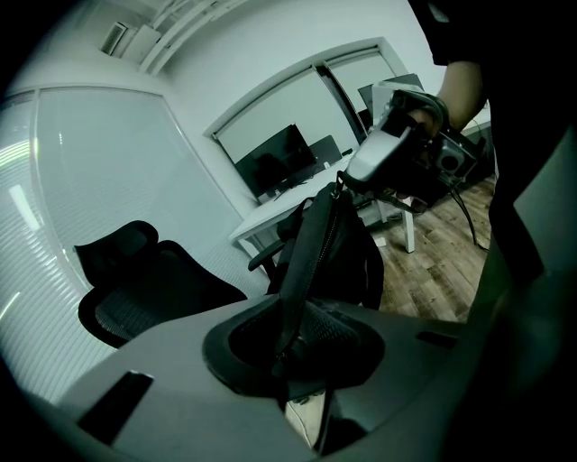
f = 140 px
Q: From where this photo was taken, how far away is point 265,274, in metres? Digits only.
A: 1.352
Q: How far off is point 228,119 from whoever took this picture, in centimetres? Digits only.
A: 132.2
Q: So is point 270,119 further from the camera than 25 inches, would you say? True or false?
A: True.
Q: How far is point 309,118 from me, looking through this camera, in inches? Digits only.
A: 49.7
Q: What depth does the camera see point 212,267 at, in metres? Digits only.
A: 0.872
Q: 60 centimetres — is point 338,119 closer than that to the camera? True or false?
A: False.
